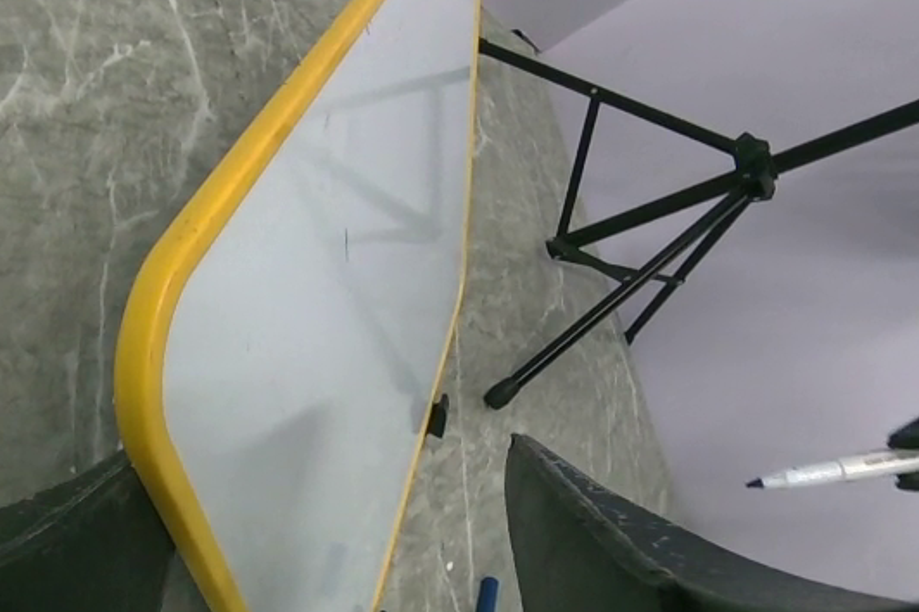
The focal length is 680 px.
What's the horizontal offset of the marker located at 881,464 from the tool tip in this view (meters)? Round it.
Right by 0.19 m.
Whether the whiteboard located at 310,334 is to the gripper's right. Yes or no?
No.
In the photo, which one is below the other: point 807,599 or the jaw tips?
Point 807,599.
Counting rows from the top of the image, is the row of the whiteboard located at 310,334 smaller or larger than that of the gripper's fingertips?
Smaller.
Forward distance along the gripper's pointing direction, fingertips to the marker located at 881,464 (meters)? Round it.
0.05 m.
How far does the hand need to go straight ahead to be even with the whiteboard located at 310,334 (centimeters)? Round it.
4 cm.
